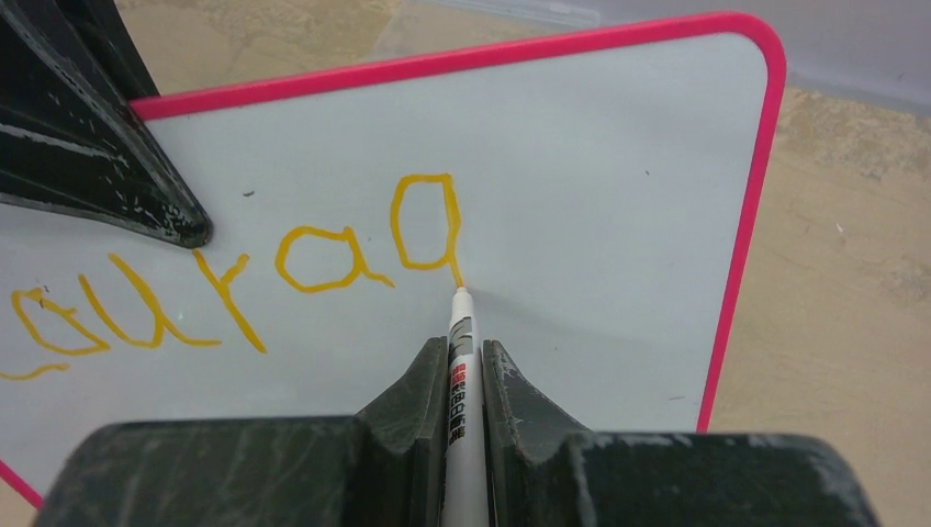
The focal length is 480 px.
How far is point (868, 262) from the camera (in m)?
0.381
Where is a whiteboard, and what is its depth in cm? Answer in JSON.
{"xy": [580, 139], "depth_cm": 16.4}
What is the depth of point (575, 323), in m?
0.207
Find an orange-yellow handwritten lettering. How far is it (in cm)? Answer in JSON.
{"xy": [344, 236], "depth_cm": 17.6}
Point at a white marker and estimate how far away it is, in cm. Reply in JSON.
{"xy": [460, 455], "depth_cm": 9.7}
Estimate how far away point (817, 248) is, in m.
0.387
